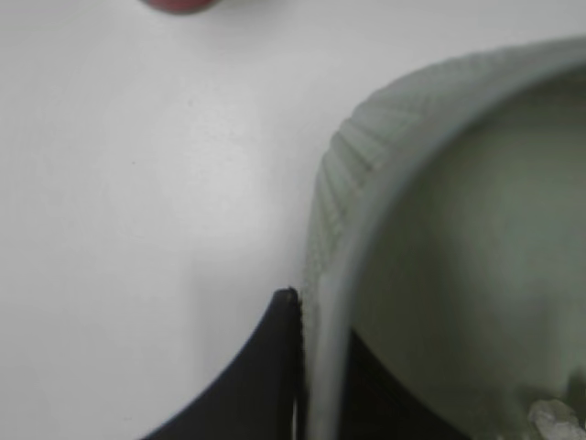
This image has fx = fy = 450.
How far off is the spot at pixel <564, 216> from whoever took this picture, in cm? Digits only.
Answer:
18.4
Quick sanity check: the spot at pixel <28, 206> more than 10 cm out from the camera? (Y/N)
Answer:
Y
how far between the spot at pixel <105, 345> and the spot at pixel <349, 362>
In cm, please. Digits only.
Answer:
16.4
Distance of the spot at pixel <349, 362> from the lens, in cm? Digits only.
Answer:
8.3
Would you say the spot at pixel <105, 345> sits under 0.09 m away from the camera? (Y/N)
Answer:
N
